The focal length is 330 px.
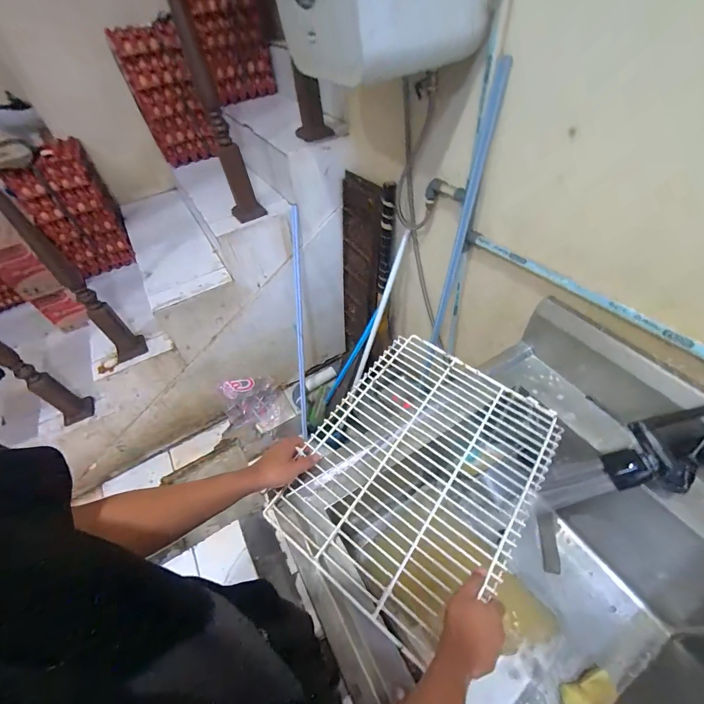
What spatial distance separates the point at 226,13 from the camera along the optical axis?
1172mm

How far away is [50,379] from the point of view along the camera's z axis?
1.135 m

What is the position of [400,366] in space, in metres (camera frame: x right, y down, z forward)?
(0.110, 0.033, 0.745)

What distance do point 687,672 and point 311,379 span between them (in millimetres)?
1383

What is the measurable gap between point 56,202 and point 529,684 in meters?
1.989

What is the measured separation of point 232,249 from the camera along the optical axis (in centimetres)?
112.4

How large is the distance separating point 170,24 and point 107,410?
55.41 inches

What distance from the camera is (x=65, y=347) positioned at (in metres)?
1.597

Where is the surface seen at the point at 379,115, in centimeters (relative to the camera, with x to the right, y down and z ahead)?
(8.1, -68.8, 96.3)

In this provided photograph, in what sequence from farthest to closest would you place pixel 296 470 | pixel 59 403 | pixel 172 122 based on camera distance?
1. pixel 172 122
2. pixel 59 403
3. pixel 296 470

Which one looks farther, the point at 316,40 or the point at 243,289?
the point at 243,289

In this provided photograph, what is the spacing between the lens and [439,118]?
2.410 feet

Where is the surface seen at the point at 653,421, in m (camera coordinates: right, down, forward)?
(0.430, 0.099, 0.472)

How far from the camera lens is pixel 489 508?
0.574 m

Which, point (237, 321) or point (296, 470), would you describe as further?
point (237, 321)

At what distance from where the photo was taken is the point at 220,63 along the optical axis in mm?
1288

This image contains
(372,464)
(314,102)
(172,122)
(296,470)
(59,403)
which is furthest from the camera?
(172,122)

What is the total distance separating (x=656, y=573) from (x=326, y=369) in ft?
4.157

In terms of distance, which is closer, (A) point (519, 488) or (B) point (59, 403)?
(A) point (519, 488)

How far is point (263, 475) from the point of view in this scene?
0.527 metres

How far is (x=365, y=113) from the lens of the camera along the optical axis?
95.8cm

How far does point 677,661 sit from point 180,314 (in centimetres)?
148.2

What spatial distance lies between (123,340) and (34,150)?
0.774 metres
